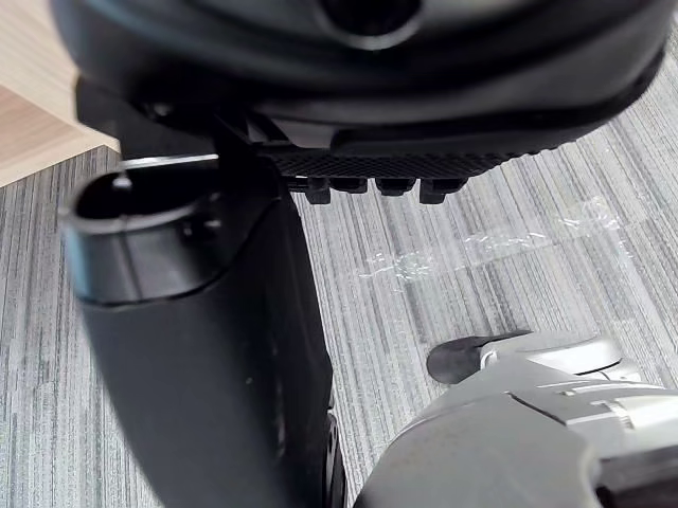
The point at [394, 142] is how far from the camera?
The depth is 7.7 centimeters.

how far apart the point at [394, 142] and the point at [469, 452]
The distance is about 8.9 centimeters.

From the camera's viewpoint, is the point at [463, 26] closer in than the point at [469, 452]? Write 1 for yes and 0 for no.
1

